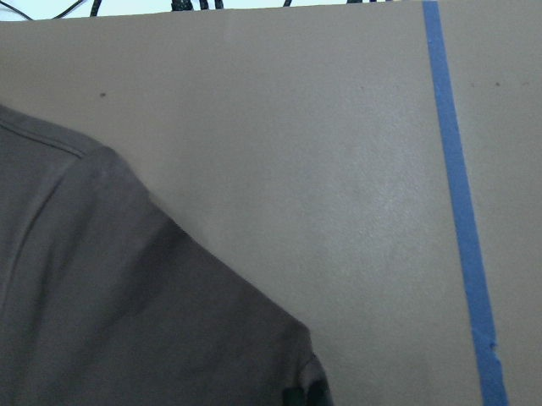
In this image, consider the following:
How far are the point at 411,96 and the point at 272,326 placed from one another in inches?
6.19

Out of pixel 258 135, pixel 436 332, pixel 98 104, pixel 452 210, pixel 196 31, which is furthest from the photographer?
pixel 196 31

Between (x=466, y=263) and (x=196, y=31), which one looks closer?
(x=466, y=263)

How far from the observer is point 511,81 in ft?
0.771

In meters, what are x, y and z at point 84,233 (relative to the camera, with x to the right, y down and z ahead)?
(-0.103, 0.017, 0.215)

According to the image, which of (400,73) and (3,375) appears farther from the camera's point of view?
(400,73)

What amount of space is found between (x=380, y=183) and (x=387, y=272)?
0.162ft

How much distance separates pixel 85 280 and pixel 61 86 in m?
0.145

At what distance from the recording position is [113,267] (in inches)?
8.06

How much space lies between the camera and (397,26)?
0.866ft

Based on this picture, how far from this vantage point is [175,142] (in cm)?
23.7

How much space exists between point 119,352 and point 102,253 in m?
0.053

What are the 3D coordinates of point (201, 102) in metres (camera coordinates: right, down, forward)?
(-0.045, -0.063, 0.250)

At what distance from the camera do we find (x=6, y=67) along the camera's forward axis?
0.282 metres

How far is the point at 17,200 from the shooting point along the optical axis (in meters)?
0.228

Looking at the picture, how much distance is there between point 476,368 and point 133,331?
15.6 centimetres

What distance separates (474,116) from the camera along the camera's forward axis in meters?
0.226

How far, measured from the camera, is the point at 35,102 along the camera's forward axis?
0.865 feet

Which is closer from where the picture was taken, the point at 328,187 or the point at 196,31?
the point at 328,187

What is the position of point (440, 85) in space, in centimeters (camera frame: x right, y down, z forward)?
(10.3, -7.1, 23.8)

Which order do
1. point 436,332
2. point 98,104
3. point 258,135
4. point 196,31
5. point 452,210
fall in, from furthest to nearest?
point 196,31 > point 98,104 > point 258,135 > point 452,210 > point 436,332

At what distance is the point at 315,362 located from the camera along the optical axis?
174mm

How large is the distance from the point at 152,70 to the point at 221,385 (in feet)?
0.667
